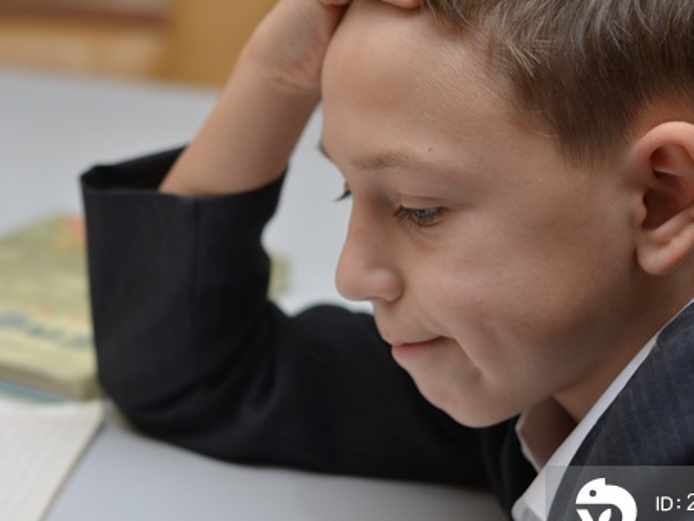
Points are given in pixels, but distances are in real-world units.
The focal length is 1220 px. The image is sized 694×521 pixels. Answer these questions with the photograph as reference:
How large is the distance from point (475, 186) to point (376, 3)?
0.11 m

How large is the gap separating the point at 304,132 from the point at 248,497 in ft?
0.77

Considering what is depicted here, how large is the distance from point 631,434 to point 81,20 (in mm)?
1921

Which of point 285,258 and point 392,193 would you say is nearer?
point 392,193

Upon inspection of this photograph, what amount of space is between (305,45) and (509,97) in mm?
195

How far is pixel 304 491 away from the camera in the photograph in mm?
723

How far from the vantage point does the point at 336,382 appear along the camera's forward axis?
76cm

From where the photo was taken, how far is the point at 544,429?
2.21 feet

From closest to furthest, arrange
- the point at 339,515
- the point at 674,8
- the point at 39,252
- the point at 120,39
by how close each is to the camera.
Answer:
the point at 674,8 → the point at 339,515 → the point at 39,252 → the point at 120,39

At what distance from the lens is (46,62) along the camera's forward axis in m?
2.15

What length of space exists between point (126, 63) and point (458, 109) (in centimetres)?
170

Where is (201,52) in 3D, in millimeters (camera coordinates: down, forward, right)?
(-345, 2029, -242)

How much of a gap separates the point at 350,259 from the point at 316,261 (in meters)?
0.49

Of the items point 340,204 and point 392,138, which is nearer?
point 392,138

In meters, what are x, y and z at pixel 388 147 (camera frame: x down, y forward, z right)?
(-0.05, 0.55, 0.02)

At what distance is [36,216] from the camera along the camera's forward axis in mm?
1174

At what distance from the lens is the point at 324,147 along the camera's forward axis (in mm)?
598

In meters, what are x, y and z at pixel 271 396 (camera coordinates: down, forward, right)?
(0.08, 0.76, -0.05)

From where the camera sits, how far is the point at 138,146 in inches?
55.5

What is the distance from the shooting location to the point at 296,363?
770 millimetres

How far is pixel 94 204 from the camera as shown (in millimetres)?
769

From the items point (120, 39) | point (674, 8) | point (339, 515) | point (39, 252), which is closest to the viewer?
point (674, 8)

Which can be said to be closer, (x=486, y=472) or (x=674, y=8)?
(x=674, y=8)
